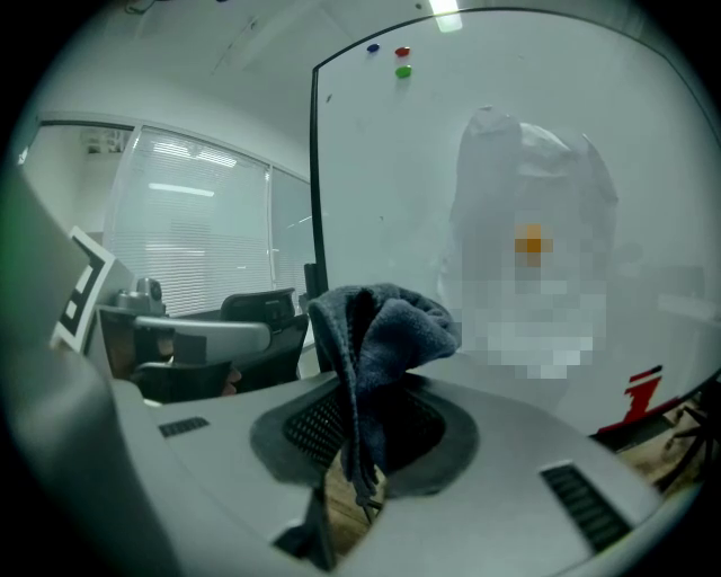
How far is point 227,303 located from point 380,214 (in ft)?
1.975

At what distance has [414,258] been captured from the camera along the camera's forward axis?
0.697 ft

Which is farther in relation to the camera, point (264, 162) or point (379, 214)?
point (264, 162)

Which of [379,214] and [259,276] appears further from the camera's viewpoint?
[259,276]

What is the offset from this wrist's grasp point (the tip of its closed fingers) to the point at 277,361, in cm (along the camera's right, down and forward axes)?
(-44.3, 30.6, 65.1)

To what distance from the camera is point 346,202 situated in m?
0.255

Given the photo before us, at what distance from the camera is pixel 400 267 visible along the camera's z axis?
0.221 meters

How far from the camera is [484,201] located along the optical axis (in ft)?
0.526

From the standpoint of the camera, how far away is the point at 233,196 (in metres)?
1.108

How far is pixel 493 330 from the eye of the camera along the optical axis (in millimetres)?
168

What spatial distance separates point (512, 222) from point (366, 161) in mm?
223

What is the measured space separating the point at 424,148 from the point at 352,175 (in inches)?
4.68

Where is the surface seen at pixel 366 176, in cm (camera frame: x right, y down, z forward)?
(-0.2, -17.5, 23.4)

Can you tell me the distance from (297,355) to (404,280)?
0.865 metres

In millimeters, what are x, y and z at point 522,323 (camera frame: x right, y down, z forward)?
(176, 39, 153)

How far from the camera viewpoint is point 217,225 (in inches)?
40.22

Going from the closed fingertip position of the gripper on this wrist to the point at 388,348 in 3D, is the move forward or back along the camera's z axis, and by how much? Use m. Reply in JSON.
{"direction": "back", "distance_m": 0.027}

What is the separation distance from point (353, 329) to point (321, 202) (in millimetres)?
270

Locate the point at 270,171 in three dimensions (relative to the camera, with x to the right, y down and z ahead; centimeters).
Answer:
(-98.0, -119.3, 138.6)

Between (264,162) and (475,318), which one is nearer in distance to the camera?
(475,318)

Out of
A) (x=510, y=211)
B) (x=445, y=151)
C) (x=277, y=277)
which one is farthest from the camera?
(x=277, y=277)

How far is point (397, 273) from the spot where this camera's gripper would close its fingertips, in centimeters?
14.7

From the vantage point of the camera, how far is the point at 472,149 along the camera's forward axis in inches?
6.04

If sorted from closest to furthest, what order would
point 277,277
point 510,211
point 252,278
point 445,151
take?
point 510,211, point 445,151, point 252,278, point 277,277

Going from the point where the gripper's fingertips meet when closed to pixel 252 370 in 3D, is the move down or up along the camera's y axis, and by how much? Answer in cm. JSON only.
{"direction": "down", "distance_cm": 30.8}

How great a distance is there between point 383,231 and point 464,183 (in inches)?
4.80

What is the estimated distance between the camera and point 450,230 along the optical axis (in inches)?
7.37
